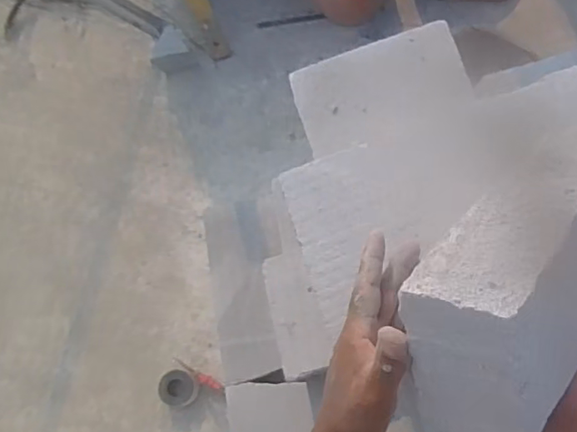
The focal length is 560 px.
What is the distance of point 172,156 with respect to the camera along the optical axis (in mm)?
1576

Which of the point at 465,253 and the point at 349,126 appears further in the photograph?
the point at 349,126

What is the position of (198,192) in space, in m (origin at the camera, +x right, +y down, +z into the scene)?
(-0.210, -0.047, 1.549)

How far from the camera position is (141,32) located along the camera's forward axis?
169.6 centimetres

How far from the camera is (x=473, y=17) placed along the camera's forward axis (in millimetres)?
1491

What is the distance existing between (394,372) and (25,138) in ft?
5.152

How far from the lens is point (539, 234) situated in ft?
0.968

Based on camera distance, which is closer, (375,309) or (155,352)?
(375,309)

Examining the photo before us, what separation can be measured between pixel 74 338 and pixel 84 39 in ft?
2.667

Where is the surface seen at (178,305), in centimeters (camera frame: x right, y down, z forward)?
(-25.6, 23.4, 146.8)

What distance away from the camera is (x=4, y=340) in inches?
60.55

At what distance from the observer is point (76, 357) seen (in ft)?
4.931

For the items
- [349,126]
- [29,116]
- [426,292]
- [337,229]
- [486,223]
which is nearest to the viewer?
[426,292]

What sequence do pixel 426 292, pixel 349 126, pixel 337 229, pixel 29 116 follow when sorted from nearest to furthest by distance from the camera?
1. pixel 426 292
2. pixel 337 229
3. pixel 349 126
4. pixel 29 116

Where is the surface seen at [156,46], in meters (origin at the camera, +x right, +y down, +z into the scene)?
(-0.319, -0.432, 1.676)

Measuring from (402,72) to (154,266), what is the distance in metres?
1.007

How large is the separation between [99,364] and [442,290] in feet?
4.410

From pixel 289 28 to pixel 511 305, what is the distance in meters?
1.499

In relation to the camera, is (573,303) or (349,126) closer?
(573,303)

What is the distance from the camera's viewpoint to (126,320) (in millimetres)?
1486

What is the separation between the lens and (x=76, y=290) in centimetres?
153.8

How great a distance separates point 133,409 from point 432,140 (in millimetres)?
1128

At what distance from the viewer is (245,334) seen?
1.256 metres
